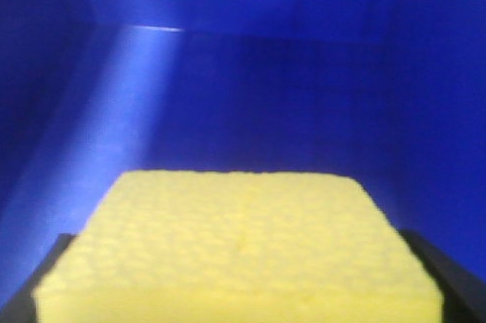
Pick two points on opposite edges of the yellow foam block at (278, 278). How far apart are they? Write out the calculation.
True size ≈ 6.0 cm
Edges: (43, 278), (433, 278)
Apparent size = 433 − 43 = 390 px
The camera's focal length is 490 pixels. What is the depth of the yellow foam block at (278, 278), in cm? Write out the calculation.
Depth = focal length × true size / apparent size = 490 × 6.0 / 390 = 7.5 cm
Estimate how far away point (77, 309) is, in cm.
6.8
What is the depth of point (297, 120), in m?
0.42
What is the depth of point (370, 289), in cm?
7.2
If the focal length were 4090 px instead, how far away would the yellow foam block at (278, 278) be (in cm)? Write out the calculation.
Depth = focal length × true size / apparent size = 4090 × 6.0 / 390 = 62.9 cm
